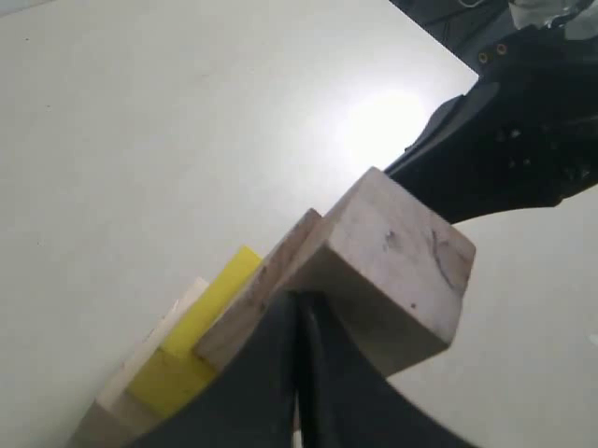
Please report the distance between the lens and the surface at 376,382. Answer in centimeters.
7.7 centimeters
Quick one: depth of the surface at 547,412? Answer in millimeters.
431 millimeters
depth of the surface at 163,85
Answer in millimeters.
426 millimeters
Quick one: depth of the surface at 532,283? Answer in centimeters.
52.8 centimeters
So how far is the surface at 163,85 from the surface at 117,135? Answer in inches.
3.1 inches
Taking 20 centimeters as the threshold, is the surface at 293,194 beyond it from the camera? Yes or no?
yes
